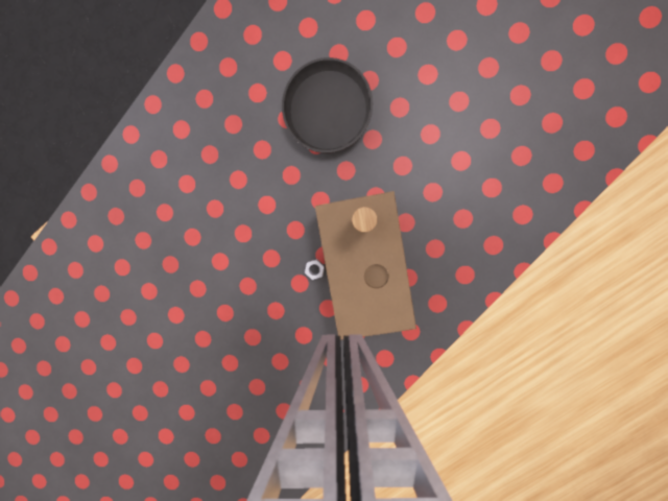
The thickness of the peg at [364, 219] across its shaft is 0.5 inches.
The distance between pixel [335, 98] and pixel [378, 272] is 5.0 inches.
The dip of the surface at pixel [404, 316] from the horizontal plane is 0 degrees.
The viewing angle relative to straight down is 7 degrees.
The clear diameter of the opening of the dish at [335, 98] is 2.4 inches.
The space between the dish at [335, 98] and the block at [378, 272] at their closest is 1.4 inches.
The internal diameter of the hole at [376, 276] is 0.6 inches.
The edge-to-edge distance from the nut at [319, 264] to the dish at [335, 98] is 3.0 inches.
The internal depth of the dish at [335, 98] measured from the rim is 0.3 inches.
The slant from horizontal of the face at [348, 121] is 0 degrees.
